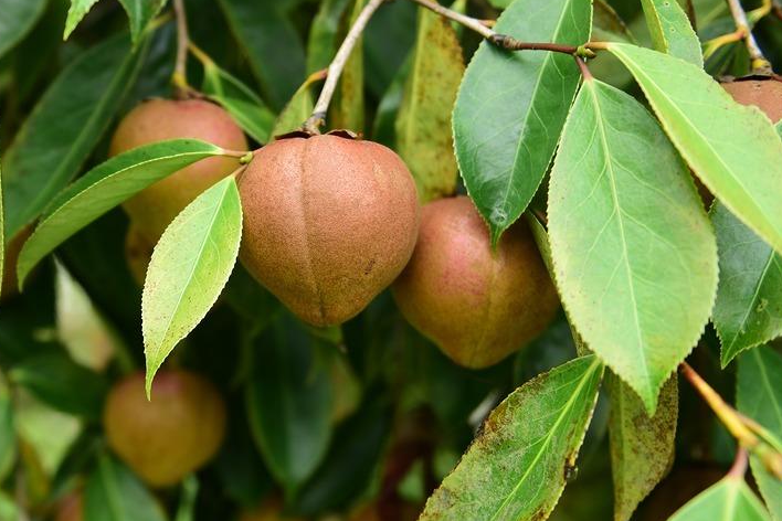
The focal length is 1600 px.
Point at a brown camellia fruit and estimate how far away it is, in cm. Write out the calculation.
Position in the image: (327, 223)
Endpoints: (321, 327), (331, 135)
Size in pixels = √((331 - 321)² + (327 - 135)²) = 192 px
Real size ≈ 4.9 cm
Distance = focal length · real size / size in pixels = 1600 · 4.9 / 192 = 40.8 cm
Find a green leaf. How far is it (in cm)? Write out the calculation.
Position in the image: (630, 240)
Endpoints: (595, 81), (653, 411)
Size in pixels = √((653 - 595)² + (411 - 81)²) = 335 px
Real size ≈ 7.9 cm
Distance = focal length · real size / size in pixels = 1600 · 7.9 / 335 = 37.7 cm
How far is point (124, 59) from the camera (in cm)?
52.8
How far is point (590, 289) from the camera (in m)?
0.372
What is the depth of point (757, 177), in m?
0.363
